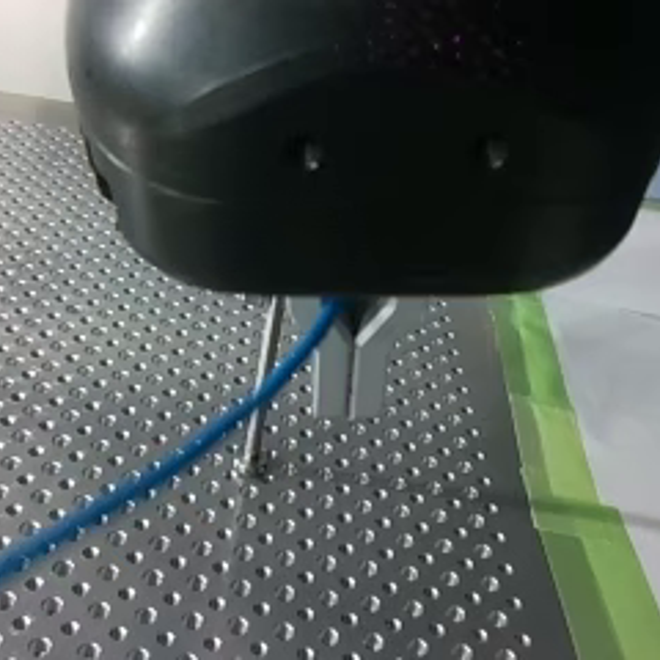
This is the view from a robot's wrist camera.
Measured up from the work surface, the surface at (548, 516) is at 0 centimeters.
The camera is 31 centimeters above the work surface.
